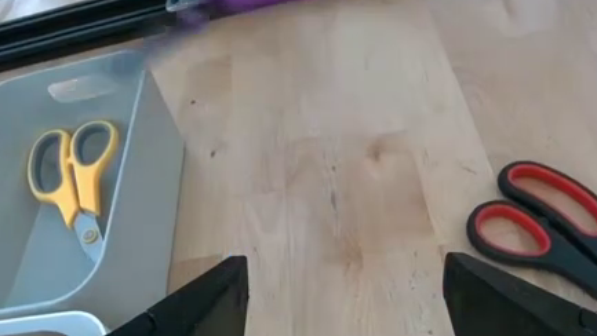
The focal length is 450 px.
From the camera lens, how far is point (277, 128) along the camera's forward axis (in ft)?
1.182

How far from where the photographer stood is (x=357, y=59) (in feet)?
1.273

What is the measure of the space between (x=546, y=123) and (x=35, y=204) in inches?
15.34

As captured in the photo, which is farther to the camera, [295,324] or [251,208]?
[251,208]

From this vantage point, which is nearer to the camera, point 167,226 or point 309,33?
point 167,226

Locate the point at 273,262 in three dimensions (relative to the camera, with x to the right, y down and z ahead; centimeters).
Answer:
(-1.6, 6.2, 28.8)

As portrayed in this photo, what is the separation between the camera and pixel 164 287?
0.284 meters

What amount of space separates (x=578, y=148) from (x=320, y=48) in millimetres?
223

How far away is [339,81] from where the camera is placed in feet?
1.236

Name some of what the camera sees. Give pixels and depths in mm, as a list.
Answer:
- yellow scissors (72,172): 344 mm

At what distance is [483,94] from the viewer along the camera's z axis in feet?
1.093

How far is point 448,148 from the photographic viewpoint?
0.311 metres

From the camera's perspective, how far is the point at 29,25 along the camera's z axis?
1.732 feet

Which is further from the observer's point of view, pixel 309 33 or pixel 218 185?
pixel 309 33

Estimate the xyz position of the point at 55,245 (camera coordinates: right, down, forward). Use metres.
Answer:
(-0.184, 0.059, 0.336)

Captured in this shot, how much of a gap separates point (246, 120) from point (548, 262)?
0.243 meters

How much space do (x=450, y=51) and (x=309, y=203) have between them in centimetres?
17.7

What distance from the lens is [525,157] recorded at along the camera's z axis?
11.49 inches
